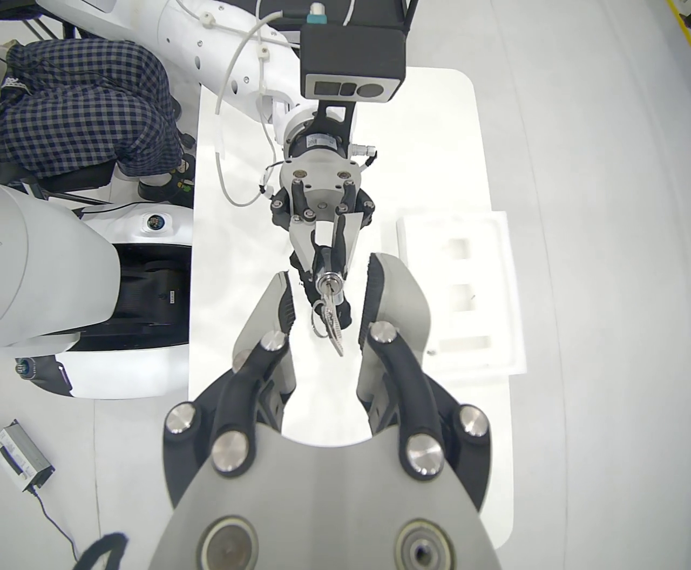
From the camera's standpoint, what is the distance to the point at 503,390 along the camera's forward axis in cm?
48.1

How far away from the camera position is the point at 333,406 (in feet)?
1.524

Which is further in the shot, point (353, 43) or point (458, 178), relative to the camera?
point (458, 178)

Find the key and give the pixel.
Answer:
[333,324]

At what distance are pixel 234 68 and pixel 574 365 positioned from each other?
63.00 inches

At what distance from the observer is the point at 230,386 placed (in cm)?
7.1

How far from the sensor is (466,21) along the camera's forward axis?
1330mm

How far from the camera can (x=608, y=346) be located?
111.9 centimetres

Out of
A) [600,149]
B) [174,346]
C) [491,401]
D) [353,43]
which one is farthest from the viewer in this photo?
[600,149]

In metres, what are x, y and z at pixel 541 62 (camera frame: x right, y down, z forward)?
(1.175, -1.214, 1.317)

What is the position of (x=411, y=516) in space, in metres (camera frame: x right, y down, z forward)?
(0.015, 0.048, 0.048)

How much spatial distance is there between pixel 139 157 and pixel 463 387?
993 millimetres

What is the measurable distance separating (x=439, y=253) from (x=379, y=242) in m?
0.115

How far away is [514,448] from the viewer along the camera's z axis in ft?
3.422

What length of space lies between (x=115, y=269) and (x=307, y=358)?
0.378 metres

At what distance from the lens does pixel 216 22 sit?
254mm

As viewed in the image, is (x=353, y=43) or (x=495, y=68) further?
(x=495, y=68)

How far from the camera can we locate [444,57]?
50.88 inches
